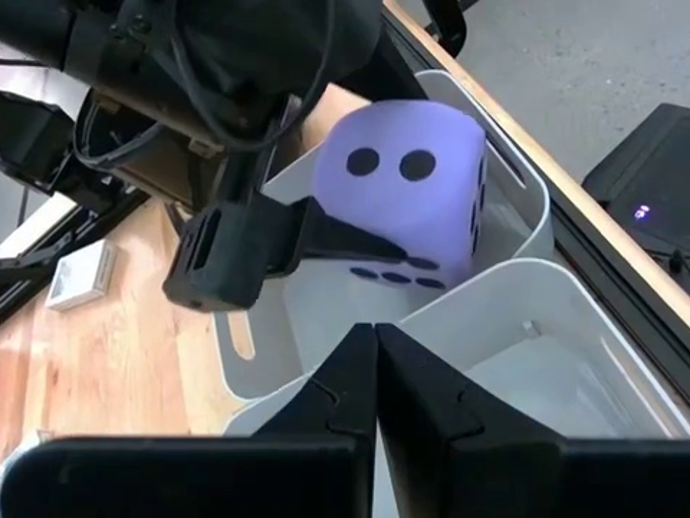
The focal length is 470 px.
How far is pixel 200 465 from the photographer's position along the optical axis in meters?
0.034

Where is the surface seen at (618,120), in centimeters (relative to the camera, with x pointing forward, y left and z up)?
(117.1, -67.9, 34.4)

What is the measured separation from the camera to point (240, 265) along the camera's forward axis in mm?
151

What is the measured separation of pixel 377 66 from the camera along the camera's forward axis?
224 mm

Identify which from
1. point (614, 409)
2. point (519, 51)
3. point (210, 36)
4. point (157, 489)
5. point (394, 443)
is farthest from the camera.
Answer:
point (519, 51)

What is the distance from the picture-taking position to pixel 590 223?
0.255 meters

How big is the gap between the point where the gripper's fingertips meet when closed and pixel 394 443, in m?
0.030

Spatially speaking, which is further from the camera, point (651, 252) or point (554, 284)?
point (651, 252)

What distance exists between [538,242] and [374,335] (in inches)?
5.63

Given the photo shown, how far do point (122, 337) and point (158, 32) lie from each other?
15.05 inches

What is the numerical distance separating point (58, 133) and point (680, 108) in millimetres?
766

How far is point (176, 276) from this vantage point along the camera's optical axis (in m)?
0.164

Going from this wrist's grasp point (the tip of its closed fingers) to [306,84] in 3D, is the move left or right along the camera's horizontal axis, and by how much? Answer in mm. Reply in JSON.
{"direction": "left", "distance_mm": 20}

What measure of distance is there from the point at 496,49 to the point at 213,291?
1.577 metres

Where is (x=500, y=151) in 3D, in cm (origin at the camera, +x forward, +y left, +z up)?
(24.9, -8.3, 5.7)

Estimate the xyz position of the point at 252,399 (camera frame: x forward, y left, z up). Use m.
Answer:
(0.263, 0.053, -0.080)

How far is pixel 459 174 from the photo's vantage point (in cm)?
21.2

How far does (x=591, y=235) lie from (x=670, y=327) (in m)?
0.060

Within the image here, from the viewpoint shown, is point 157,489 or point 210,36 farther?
point 210,36

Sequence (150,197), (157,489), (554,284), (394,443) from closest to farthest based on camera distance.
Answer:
(157,489), (394,443), (554,284), (150,197)

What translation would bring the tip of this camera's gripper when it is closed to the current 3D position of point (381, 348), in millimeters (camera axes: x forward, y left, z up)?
(-20, -1, 2)

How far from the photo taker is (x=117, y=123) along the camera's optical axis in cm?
42.0

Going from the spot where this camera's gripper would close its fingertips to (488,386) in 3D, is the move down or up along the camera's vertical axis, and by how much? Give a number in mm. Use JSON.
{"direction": "down", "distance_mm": 51}

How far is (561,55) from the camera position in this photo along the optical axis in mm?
1343

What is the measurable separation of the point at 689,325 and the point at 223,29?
0.229 m

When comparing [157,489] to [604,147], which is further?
[604,147]

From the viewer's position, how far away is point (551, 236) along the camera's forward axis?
0.741 feet
